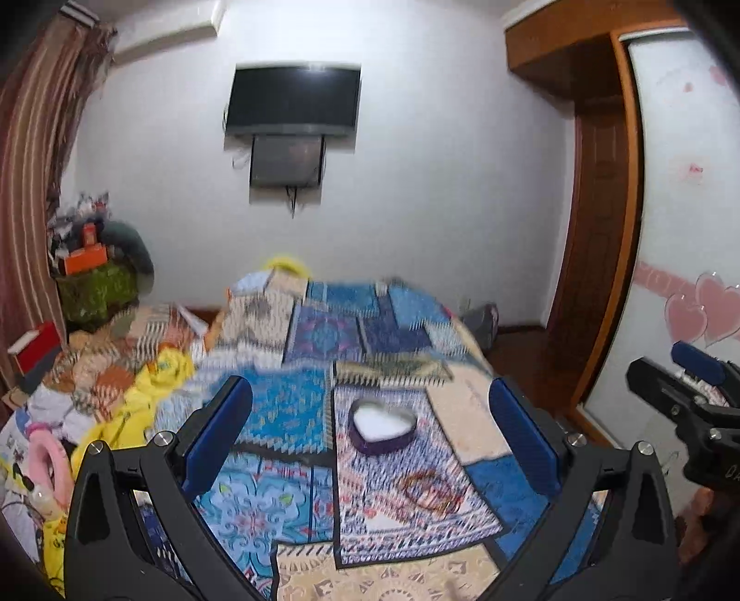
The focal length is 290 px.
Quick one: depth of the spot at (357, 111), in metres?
Roughly 1.34 m.

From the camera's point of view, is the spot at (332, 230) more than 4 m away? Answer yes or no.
No.

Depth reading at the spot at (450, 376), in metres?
Roughly 0.57 m.

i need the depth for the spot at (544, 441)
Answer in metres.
Roughly 0.07 m.

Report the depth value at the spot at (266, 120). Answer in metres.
Roughly 1.26 m.

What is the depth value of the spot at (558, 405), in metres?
Roughly 1.30 m.

